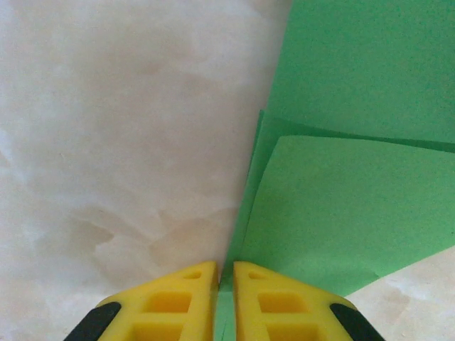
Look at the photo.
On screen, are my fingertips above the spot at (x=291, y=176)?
no
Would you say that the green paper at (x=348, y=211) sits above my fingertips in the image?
yes
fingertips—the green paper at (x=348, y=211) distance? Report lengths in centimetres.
4.5 centimetres
